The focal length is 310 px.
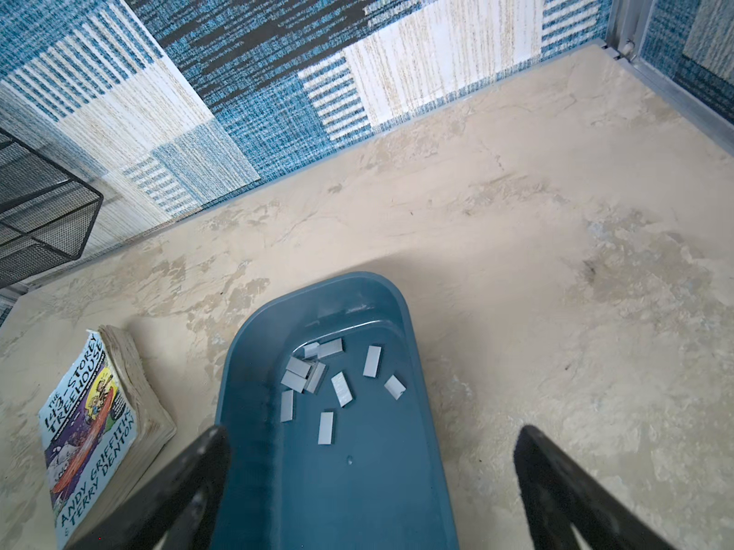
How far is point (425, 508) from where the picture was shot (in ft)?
0.71

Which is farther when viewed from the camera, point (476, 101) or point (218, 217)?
point (218, 217)

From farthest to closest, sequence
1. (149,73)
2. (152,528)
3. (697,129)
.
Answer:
1. (149,73)
2. (697,129)
3. (152,528)

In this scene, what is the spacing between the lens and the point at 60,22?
1.206 feet

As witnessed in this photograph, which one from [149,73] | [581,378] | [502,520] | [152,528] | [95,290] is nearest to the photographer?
[152,528]

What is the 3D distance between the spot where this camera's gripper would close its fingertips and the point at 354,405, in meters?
0.19

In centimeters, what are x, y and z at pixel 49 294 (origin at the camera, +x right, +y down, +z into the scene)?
(-61.8, 3.4, 61.4)

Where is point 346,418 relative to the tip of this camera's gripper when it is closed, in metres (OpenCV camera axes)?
(-0.019, 0.067, 0.175)

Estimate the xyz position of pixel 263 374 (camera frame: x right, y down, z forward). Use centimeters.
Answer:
(-9.8, 8.7, 29.5)

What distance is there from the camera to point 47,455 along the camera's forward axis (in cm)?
36.4

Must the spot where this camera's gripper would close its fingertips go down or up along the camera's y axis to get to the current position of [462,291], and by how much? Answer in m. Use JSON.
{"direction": "up", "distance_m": 0.035}

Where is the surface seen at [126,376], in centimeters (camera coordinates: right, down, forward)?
(-27.2, 10.7, 35.7)

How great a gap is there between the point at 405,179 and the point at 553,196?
169 mm

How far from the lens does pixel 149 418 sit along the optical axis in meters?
0.32

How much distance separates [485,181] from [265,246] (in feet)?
0.97

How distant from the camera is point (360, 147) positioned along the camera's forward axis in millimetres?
464

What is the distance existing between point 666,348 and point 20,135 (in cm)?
79.9

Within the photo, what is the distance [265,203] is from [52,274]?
0.52m

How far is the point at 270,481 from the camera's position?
0.860 ft

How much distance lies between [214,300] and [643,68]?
24.91 inches

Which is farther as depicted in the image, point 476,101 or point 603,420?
point 476,101

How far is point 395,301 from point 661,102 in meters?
0.34

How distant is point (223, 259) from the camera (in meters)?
0.46

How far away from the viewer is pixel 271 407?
292 mm

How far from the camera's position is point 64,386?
0.41 metres

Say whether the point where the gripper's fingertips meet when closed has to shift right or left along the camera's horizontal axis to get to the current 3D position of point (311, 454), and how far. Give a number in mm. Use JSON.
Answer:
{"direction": "left", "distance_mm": 48}

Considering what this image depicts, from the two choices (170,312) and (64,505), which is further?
(170,312)
